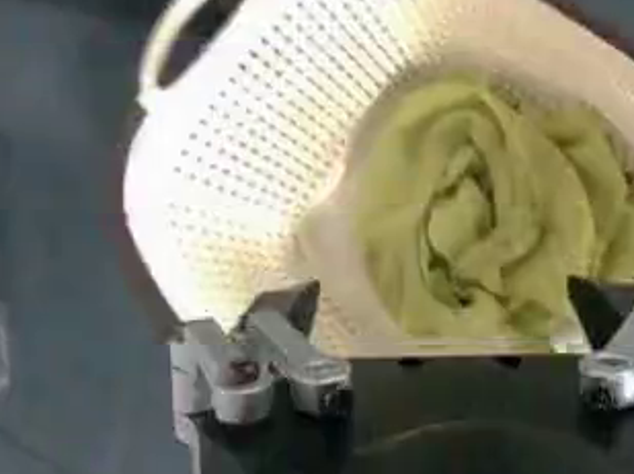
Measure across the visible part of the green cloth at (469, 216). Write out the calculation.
Real size ≈ 22.7 cm
Edges: (365, 254), (620, 163)
Size in pixels = √((620 - 365)² + (254 - 163)²) = 271 px
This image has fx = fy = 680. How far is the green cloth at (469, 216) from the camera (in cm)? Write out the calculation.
Distance from the camera = focal length · real size / size in pixels = 680 · 22.7 / 271 = 57.0 cm
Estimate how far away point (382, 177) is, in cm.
59.2
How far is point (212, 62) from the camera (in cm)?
50.9
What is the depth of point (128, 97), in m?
0.744
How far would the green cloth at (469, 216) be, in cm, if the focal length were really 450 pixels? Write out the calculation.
Distance from the camera = focal length · real size / size in pixels = 450 · 22.7 / 271 = 37.7 cm
